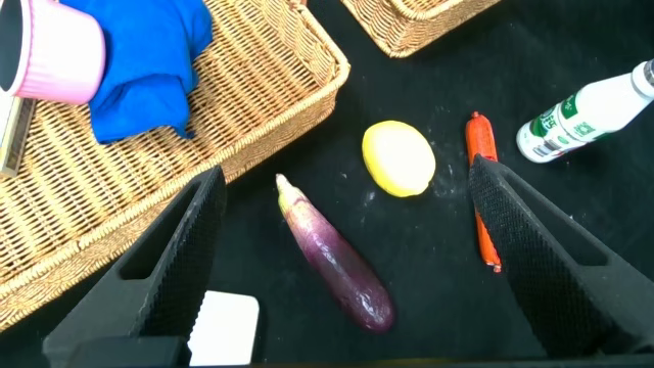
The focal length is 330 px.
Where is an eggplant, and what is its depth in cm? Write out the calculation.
Location: (360, 292)
Opposite edges: (276, 180), (387, 329)
Size in pixels = sqrt((387 - 276)^2 + (329 - 180)^2) = 186 px
True size: about 17.1 cm
Depth = focal length * true size / size in pixels = 330 * 17.1 / 186 = 30.3 cm
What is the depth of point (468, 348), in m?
0.320
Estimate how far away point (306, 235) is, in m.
0.300
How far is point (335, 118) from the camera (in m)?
0.373
